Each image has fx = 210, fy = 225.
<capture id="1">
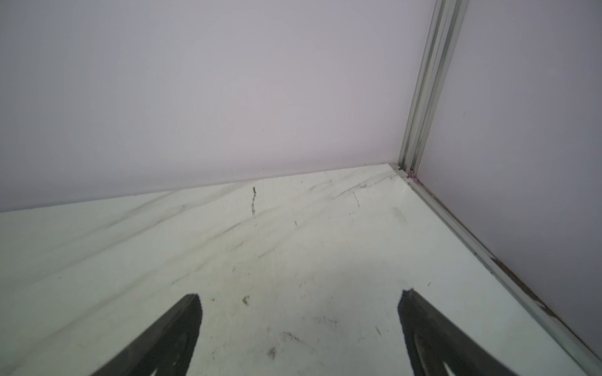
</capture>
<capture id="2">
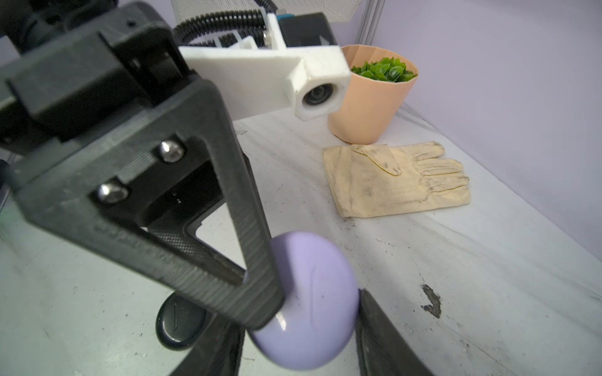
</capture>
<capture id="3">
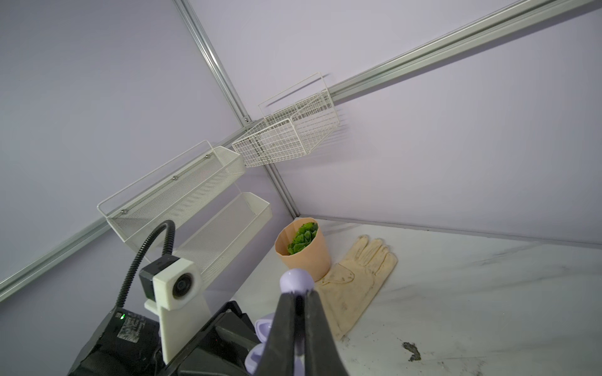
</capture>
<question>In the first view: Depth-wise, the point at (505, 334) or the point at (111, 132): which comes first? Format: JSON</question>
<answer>{"answer": "point at (505, 334)"}</answer>
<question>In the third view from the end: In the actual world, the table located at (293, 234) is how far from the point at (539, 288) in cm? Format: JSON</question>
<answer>{"answer_cm": 30.7}</answer>
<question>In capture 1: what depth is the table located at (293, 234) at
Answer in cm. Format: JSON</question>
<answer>{"answer_cm": 30.2}</answer>
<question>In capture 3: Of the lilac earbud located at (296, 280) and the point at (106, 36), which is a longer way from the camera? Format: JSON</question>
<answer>{"answer": "point at (106, 36)"}</answer>
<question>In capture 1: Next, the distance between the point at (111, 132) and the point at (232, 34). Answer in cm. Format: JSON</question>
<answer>{"answer_cm": 25.5}</answer>
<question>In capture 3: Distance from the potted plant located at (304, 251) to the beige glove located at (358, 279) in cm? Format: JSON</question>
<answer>{"answer_cm": 14.7}</answer>
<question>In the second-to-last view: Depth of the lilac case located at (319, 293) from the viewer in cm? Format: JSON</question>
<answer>{"answer_cm": 8.0}</answer>
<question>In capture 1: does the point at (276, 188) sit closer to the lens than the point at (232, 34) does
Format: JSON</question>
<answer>{"answer": false}</answer>
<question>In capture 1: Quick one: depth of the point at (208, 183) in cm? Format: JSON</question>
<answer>{"answer_cm": 43.1}</answer>
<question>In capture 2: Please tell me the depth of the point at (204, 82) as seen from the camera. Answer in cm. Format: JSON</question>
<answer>{"answer_cm": 7.0}</answer>
